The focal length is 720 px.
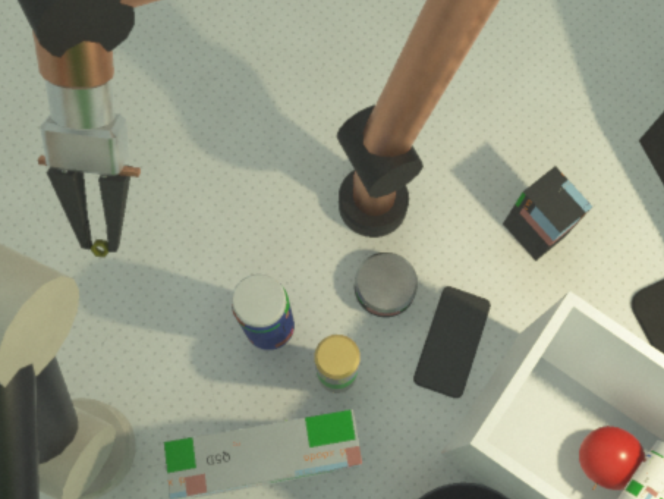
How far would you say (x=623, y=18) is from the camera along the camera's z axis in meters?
1.133

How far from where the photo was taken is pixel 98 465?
0.835 meters

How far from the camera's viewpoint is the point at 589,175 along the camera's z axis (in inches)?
41.24

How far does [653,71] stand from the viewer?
43.43 inches

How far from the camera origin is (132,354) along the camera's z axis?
96.8 cm

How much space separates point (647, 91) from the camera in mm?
1092
